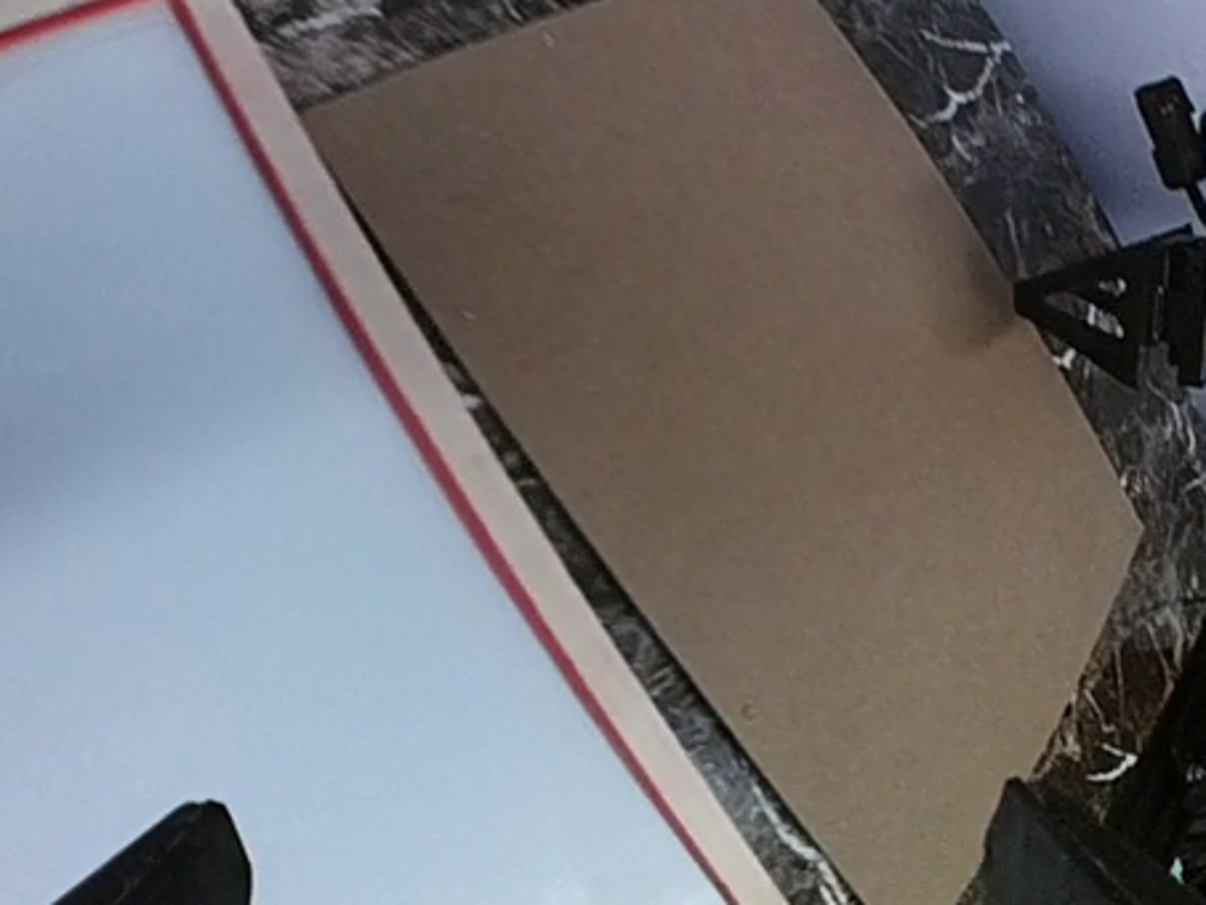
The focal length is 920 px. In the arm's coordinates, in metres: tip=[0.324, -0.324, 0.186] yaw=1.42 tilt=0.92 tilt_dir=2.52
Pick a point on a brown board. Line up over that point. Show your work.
Brown board: pixel (706, 272)
Where the gripper would land: (299, 766)
Offset right in the picture ≈ 0.143 m
Offset up in the picture ≈ 0.185 m
Picture right, in the arm's axes = (cos(yaw), sin(yaw)) = (cos(1.42), sin(1.42)) = (0.150, 0.989)
Picture up, in the arm's axes = (-sin(yaw), cos(yaw)) = (-0.989, 0.150)
Move = offset right × picture right + offset up × picture up = 0.143 × (0.150, 0.989) + 0.185 × (-0.989, 0.150) = (-0.162, 0.169) m
New position = tip + move = (0.324, -0.324) + (-0.162, 0.169) = (0.162, -0.155) m
Distance to move = √((-0.162)² + 0.169²) = 0.234 m
Already lined up (within 0.02 m)? 0.234 ≥ 0.02, so no
